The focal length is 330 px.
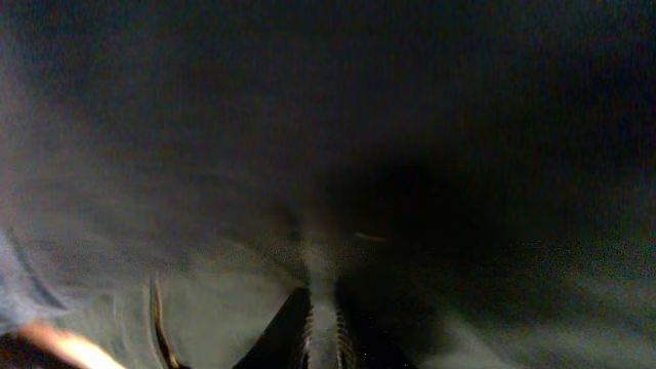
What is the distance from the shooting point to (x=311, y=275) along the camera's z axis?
0.316 feet

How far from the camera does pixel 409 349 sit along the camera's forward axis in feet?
0.313

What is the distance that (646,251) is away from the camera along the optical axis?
0.188ft

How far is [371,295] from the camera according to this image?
90mm

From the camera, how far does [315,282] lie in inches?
3.83

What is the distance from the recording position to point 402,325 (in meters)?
0.091
